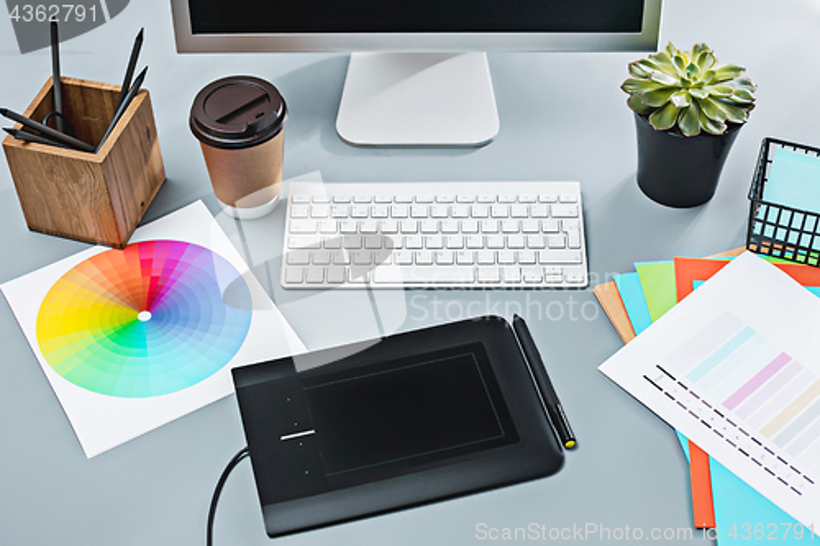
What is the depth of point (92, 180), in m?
0.87
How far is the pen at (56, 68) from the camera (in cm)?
88.4
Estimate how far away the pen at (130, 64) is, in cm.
87.3
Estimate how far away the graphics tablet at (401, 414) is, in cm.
74.8
